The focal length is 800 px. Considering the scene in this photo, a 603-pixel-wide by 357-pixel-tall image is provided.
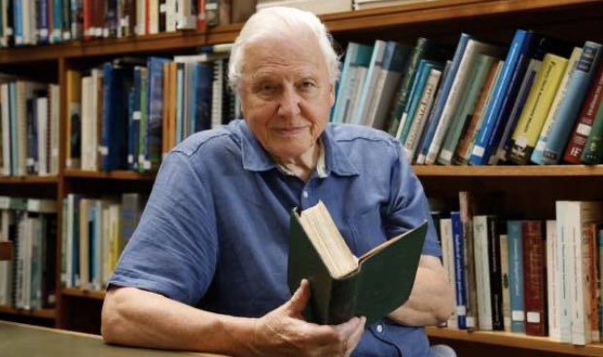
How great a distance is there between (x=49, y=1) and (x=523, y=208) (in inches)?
65.5

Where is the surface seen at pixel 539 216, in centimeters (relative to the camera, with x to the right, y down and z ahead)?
(63, 10, 212)

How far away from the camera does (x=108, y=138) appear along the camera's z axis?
8.21 feet

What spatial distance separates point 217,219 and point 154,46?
3.77ft

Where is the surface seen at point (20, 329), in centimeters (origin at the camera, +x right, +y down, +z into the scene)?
(-45, 24, 128)

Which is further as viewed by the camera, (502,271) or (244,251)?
(502,271)

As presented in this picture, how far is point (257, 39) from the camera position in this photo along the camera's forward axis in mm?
1414

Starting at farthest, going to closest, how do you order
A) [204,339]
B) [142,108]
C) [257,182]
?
1. [142,108]
2. [257,182]
3. [204,339]

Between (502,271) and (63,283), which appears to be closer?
(502,271)

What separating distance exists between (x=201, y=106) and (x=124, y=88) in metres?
0.35

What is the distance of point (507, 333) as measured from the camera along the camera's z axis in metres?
1.87

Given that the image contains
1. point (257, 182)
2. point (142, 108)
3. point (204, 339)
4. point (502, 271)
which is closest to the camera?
point (204, 339)

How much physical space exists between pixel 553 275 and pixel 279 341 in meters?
0.88

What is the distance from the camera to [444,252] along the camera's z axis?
1.96 meters

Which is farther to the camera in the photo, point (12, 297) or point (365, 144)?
point (12, 297)

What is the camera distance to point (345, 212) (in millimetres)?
1481

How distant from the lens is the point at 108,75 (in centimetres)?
251

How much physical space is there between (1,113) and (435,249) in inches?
74.0

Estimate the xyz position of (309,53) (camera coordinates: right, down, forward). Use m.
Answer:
(0.01, -0.22, 1.43)

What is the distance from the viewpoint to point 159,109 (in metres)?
2.37

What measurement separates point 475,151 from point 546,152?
0.55 ft

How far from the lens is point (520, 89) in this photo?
1.82m

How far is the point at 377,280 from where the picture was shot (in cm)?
111
